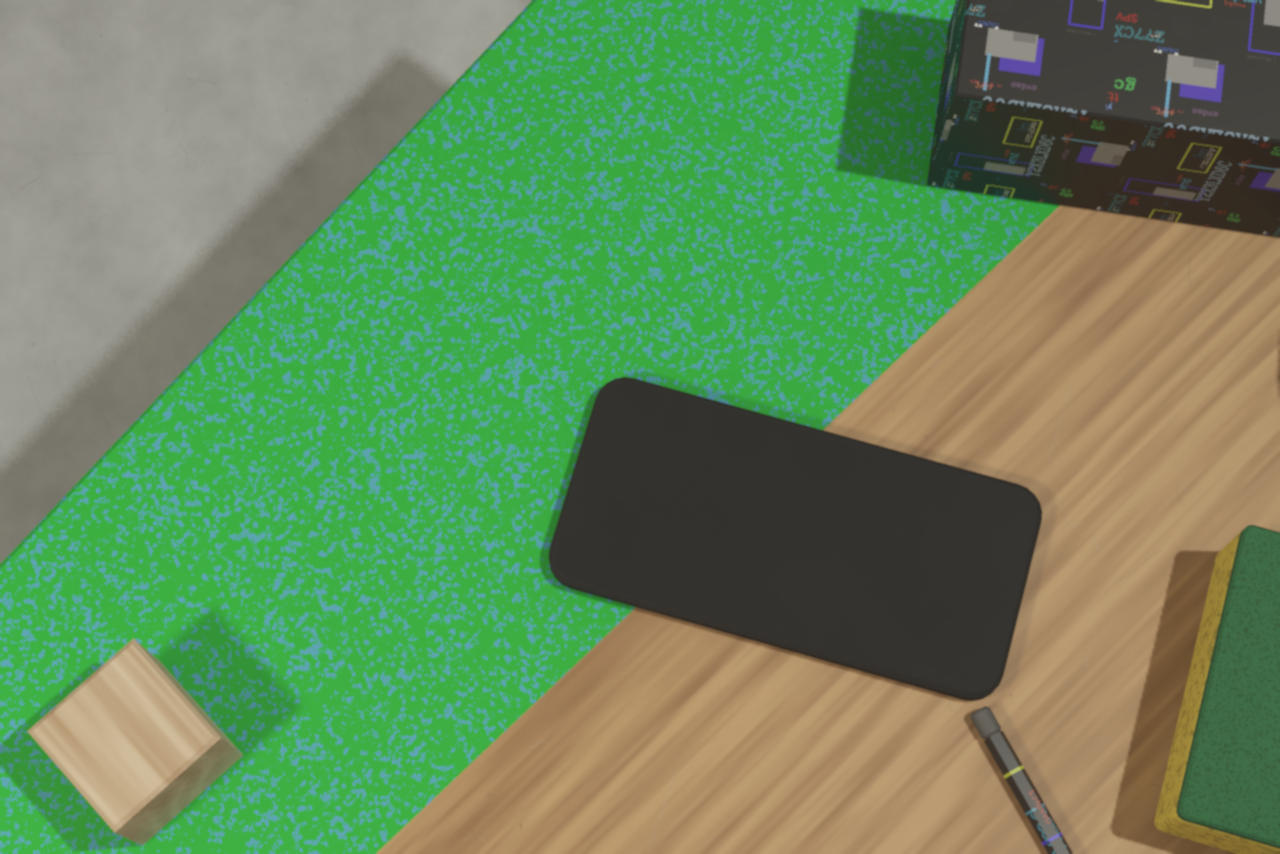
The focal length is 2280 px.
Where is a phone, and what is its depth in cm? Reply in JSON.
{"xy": [797, 538], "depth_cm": 74.8}
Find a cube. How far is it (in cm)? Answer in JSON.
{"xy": [135, 743], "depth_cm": 69.7}
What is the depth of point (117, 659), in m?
0.704
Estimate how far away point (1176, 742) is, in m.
0.729
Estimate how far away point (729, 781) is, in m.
0.735
